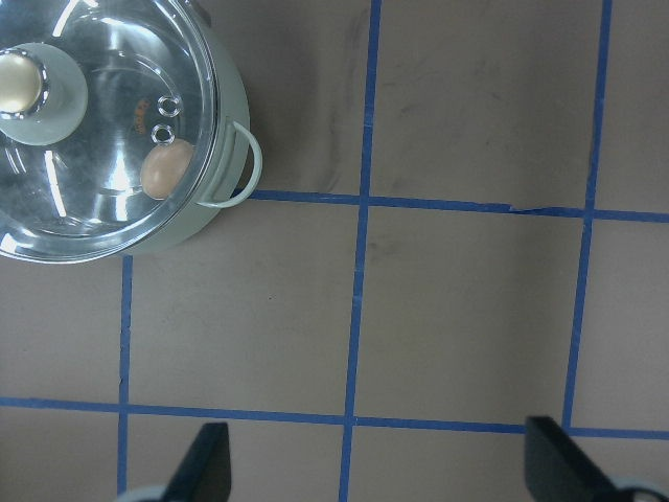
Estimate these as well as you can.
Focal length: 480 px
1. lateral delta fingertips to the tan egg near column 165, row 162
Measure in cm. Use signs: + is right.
-16.2
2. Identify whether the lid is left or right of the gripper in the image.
left
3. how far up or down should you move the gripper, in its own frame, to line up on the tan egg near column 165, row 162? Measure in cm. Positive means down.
-11.1
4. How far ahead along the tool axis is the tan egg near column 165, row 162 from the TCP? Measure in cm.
27.3
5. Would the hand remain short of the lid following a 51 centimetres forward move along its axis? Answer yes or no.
No
